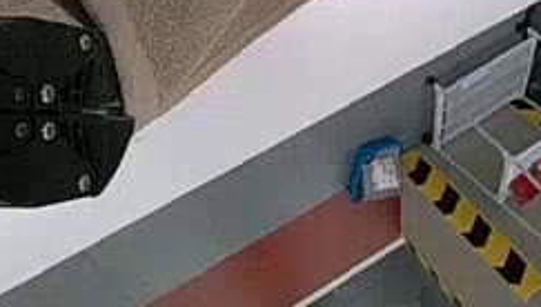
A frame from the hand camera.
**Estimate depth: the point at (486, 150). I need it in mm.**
2209 mm, roughly.

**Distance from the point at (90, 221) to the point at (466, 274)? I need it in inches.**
Roughly 85.8 in in a straight line.

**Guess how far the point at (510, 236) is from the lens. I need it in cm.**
Depth: 196.6 cm.

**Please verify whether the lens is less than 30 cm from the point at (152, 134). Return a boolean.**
False

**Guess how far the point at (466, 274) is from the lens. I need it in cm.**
227.4 cm from the camera.

